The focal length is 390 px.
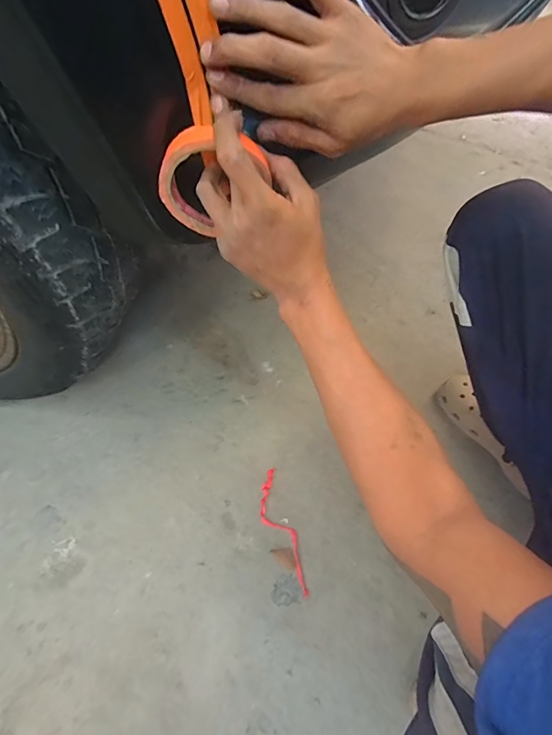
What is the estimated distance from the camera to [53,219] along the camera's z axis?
17.02 inches

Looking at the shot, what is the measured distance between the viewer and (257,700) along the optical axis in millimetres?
511

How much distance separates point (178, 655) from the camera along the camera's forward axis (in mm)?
538

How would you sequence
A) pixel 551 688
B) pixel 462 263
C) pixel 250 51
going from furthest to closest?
pixel 462 263 > pixel 250 51 > pixel 551 688

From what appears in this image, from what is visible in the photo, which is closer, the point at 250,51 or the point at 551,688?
the point at 551,688

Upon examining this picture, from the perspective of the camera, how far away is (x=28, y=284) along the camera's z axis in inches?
17.76

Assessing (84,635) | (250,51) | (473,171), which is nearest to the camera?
(250,51)

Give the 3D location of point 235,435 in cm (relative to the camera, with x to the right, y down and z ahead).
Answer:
(-7.5, 12.9, 73.1)

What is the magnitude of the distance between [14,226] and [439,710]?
1.734ft

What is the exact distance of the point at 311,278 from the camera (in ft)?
1.170

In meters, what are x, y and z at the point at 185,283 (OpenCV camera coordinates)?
(-0.221, -0.202, 0.969)

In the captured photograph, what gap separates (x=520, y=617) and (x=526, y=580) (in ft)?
0.078

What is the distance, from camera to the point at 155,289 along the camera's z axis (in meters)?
0.968

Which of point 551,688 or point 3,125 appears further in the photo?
point 3,125

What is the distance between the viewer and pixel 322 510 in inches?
25.59

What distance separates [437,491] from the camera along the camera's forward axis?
11.68 inches

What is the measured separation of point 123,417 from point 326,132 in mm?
601

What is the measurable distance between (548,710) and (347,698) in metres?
0.444

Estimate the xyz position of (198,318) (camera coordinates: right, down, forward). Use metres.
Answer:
(-0.176, -0.109, 0.901)

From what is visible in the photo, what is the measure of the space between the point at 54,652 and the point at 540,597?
0.642 m

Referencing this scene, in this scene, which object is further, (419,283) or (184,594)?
(419,283)

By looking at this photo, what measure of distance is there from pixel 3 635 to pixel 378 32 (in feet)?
2.754

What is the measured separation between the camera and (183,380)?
0.803 meters
